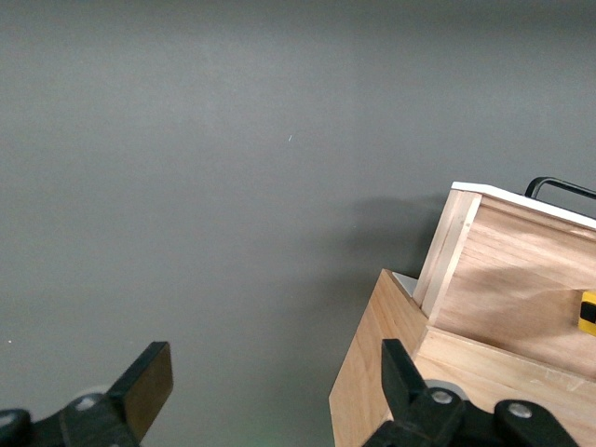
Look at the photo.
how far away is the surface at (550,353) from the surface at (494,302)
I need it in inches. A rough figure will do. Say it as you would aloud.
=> Four inches
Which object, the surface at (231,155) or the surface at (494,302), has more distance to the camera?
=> The surface at (231,155)
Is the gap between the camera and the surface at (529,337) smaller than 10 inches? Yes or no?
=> No
